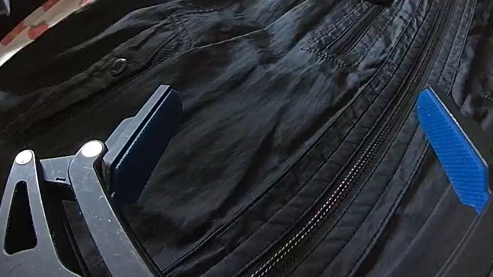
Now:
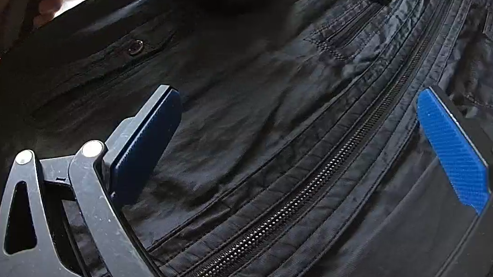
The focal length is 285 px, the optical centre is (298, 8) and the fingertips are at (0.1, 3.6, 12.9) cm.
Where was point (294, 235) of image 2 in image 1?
[302, 273]
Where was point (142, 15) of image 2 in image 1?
[126, 31]
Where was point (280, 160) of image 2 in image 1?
[281, 188]
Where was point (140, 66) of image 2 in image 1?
[124, 87]
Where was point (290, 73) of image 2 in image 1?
[288, 87]
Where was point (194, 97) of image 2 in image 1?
[183, 119]
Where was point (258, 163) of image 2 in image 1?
[256, 193]
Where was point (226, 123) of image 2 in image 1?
[218, 148]
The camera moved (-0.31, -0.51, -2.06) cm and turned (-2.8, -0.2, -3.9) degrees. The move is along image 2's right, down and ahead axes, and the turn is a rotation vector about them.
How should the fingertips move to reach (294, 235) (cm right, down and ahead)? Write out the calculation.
In image 1: (302, 273)
Lens distortion: too large to triangulate
Estimated depth ~ 10.0 cm
Right of the camera ~ -0.2 cm
Down from the camera ~ 10.5 cm
Offset = (right, down, depth) - fingertips = (-0.2, 10.5, 10.0) - (0.1, 3.6, 12.9) = (-0.3, 6.9, -2.9) cm
Between the fingers? no
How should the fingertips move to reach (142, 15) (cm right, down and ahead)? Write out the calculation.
In image 1: (126, 31)
Lens distortion: too large to triangulate
Estimated depth ~ 21.5 cm
Right of the camera ~ -13.2 cm
Down from the camera ~ 0.6 cm
Offset = (right, down, depth) - fingertips = (-13.2, 0.6, 21.5) - (0.1, 3.6, 12.9) = (-13.3, -3.0, 8.6) cm
Between the fingers? no
